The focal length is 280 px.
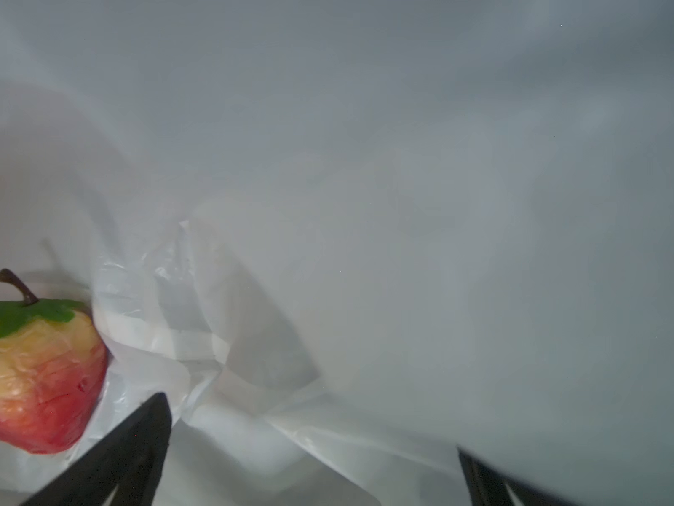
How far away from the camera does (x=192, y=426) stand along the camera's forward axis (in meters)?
0.142

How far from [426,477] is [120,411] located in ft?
0.523

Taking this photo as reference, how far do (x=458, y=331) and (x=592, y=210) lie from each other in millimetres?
79

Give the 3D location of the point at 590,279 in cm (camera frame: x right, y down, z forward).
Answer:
(11.3, 1.1, 13.8)

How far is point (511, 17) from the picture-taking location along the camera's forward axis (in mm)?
150

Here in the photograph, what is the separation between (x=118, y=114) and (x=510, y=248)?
23.1cm

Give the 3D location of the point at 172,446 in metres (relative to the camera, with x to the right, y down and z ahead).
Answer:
(-0.086, 0.095, 0.142)

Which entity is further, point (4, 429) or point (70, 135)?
point (70, 135)

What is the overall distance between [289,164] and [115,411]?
0.517 feet

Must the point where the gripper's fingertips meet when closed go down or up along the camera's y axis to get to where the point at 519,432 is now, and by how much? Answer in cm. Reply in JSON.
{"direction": "down", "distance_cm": 2.5}

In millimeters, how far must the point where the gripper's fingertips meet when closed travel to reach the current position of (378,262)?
73

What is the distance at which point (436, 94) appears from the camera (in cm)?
15.0

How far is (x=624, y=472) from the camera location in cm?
13.2

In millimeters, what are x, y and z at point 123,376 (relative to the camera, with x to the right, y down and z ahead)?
(-118, 63, 147)

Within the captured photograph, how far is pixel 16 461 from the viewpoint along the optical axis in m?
0.150

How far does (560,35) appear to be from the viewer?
147mm

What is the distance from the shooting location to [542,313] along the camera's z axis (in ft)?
0.455

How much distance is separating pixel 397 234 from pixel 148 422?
0.398 feet

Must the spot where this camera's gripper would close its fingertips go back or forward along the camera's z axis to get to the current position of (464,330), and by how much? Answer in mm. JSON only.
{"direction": "forward", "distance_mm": 45}

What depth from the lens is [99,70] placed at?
0.166 m

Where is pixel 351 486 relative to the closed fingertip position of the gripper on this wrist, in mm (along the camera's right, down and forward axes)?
(15, 54, 41)

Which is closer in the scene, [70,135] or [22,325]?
[22,325]

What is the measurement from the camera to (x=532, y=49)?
0.485ft

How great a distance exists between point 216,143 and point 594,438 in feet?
0.736

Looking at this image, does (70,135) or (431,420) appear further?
(70,135)
